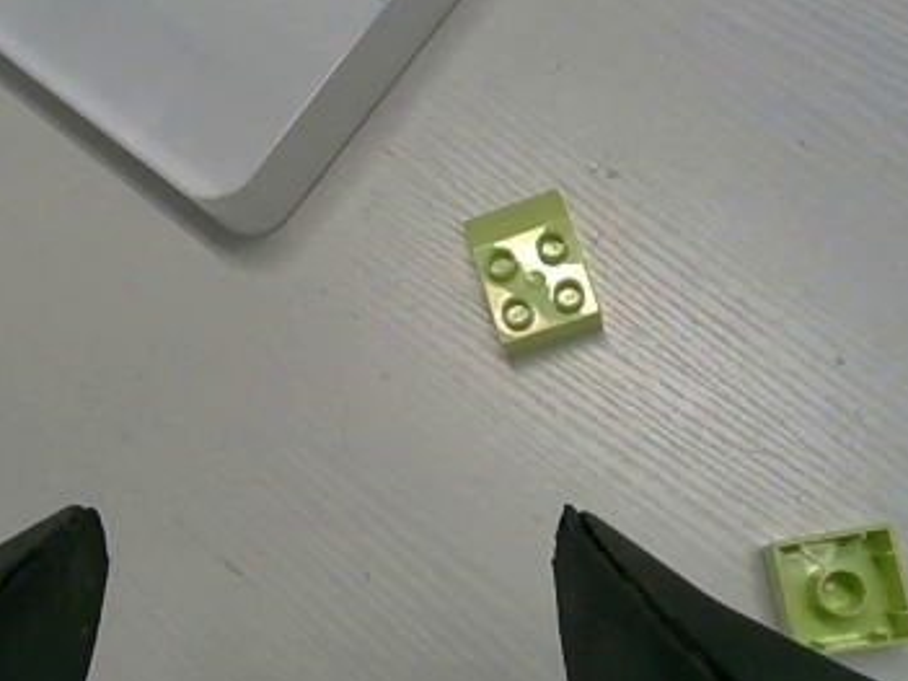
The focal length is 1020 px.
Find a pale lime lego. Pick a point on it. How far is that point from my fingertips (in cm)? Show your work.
Where the fingertips would meet: at (327, 534), depth ≈ 14.9 cm
Pale lime lego: at (534, 278), depth ≈ 30.6 cm
Forward = object depth − fingertip depth = 30.6 − 14.9 = 15.7 cm
Right of the fingertips ≈ 5.6 cm
Down from the fingertips ≈ -6.0 cm
Total distance = √(forward² + right² + down²) = √(15.7² + 5.6² + (-6.0)²) = 17.7 cm
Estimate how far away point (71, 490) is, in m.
0.354
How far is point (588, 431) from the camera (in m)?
0.314
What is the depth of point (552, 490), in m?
0.314
